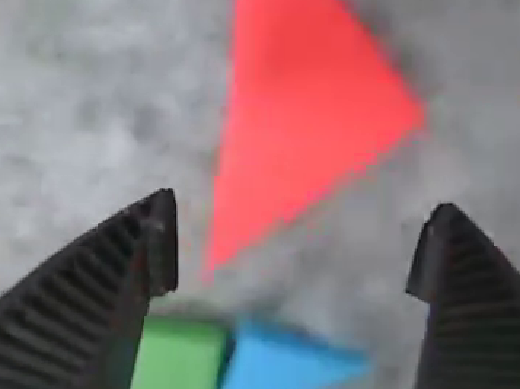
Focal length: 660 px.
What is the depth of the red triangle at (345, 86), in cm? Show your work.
Actual span ≈ 4.5 cm
Endpoints: (232, 75), (416, 94)
Apparent span = √((416 - 232)² + (94 - 75)²) = 185 px
Depth = focal length · actual span / apparent span = 660 · 4.5 / 185 = 16.1 cm
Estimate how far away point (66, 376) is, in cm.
8.4
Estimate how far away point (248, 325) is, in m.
0.183
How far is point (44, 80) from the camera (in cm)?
16.4
